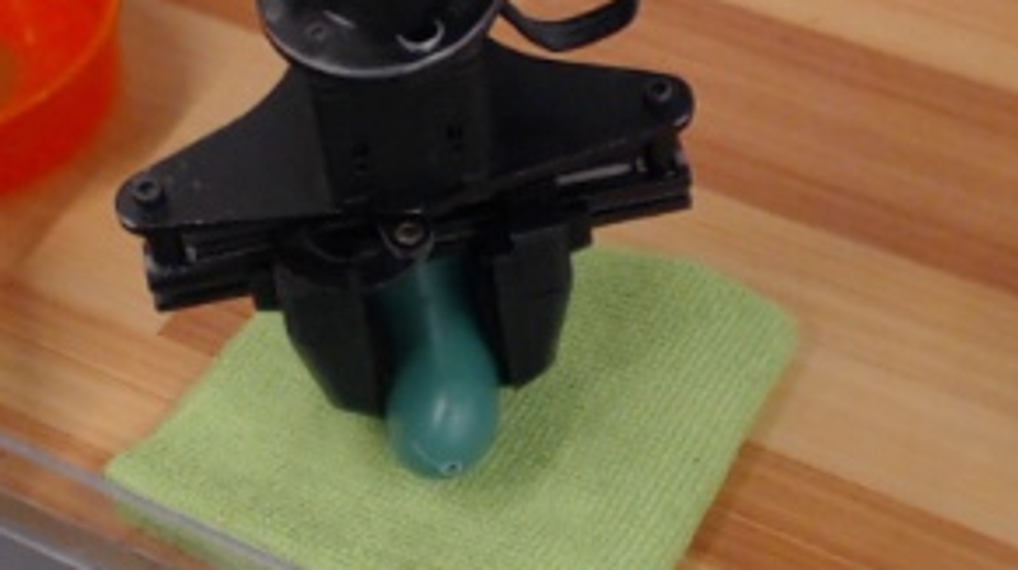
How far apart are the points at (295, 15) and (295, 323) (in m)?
0.073
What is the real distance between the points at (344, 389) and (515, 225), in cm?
5.2
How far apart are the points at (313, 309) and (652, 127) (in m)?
0.070
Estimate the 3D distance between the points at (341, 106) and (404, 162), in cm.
2.0
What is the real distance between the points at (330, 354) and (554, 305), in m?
0.043
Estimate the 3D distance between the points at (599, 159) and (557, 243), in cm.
2.0
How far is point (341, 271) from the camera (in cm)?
38.2
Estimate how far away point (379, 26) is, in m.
0.329
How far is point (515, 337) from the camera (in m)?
0.406
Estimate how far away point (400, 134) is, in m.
0.355
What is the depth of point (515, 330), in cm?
40.4
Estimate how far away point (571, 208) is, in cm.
38.3
